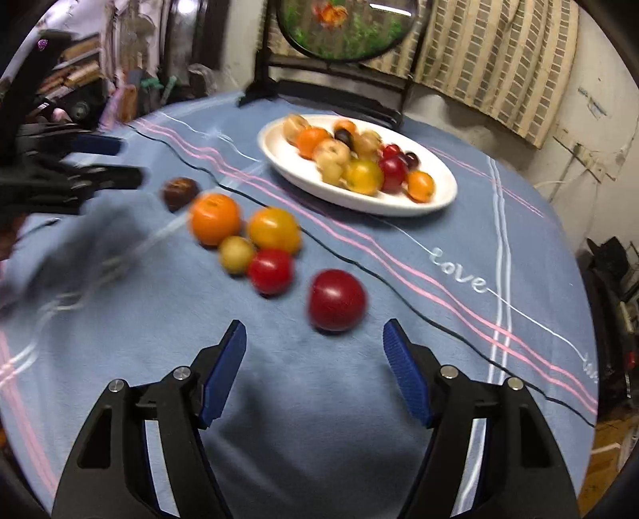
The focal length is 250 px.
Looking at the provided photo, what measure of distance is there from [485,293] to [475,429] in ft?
0.41

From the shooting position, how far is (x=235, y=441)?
0.329 feet

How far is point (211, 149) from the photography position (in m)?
0.28

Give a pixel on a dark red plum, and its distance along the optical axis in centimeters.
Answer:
[336,300], 13.8 centimeters

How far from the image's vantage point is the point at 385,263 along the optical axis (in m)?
0.20

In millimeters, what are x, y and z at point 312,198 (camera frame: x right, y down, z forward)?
(-5, -64, 245)

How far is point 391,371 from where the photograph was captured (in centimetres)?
13.8

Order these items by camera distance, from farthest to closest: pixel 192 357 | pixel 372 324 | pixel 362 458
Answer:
pixel 372 324
pixel 192 357
pixel 362 458

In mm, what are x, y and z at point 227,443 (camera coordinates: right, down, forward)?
(-48, 98, 98)

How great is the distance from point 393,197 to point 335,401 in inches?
8.57

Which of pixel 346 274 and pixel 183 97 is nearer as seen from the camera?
pixel 346 274

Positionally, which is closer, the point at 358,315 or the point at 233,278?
the point at 358,315

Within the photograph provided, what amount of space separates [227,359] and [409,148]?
37.6 centimetres

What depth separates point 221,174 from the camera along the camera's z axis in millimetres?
255

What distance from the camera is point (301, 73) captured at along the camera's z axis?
100.8 cm

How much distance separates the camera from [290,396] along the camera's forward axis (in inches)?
4.86

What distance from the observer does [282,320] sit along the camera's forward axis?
0.16 metres

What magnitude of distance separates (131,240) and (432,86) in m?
1.11
